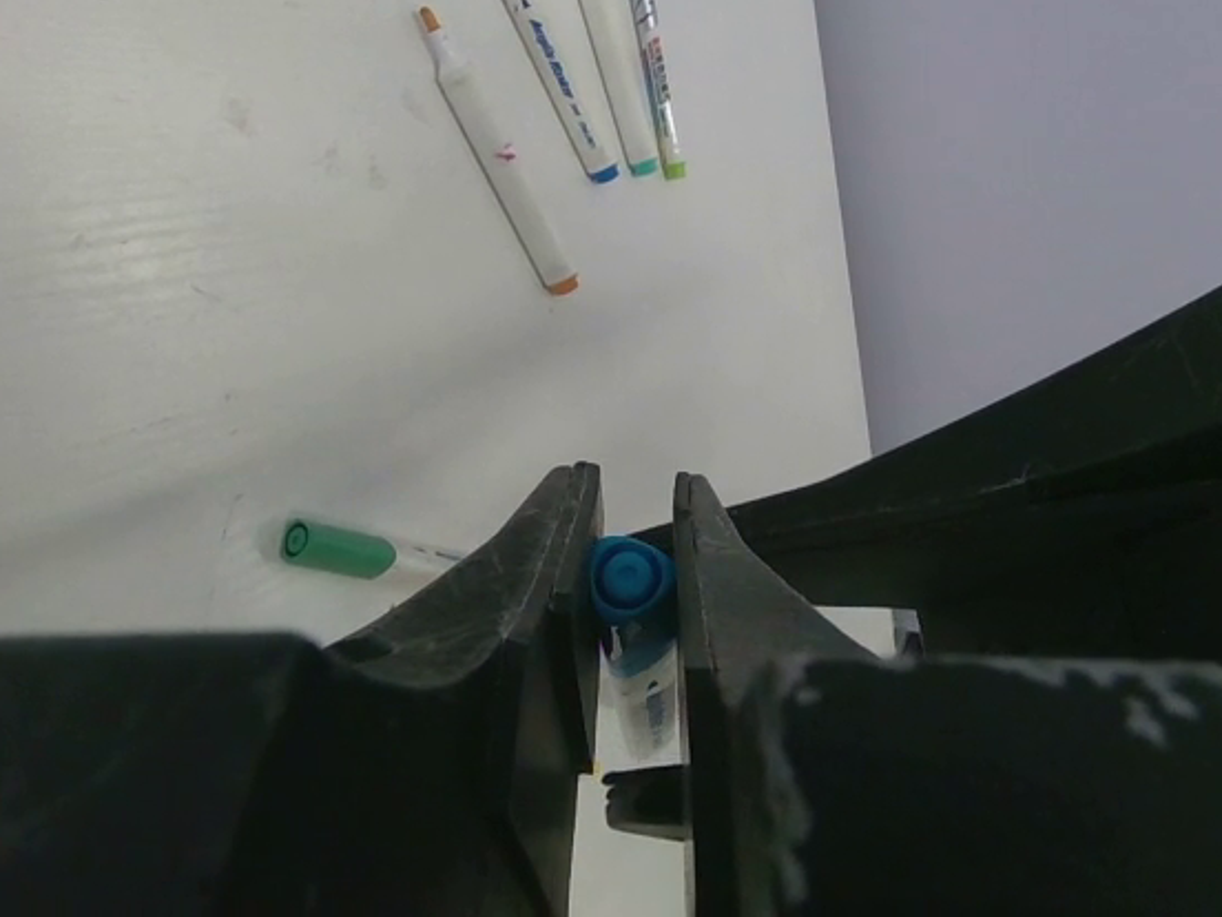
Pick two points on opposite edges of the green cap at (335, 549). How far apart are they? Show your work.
Actual span: about 3.2 cm
Opposite edges: (284, 539), (392, 562)
Apparent span = sqrt((392 - 284)^2 + (562 - 539)^2) = 110 px
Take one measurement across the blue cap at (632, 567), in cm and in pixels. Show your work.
Actual span: about 1.1 cm
Opposite edges: (632, 539), (632, 619)
Apparent span = 619 - 539 = 80 px
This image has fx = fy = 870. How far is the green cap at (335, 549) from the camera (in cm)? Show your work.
Depth = focal length * actual span / apparent span = 870 * 3.2 / 110 = 25.3 cm
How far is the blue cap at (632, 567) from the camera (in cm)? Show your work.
Depth = focal length * actual span / apparent span = 870 * 1.1 / 80 = 12.0 cm
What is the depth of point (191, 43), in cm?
21.4
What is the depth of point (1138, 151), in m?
0.61
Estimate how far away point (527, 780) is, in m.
0.07
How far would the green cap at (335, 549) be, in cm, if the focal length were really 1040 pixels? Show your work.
Depth = focal length * actual span / apparent span = 1040 * 3.2 / 110 = 30.3 cm
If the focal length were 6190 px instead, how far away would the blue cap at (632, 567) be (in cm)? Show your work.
Depth = focal length * actual span / apparent span = 6190 * 1.1 / 80 = 85.1 cm
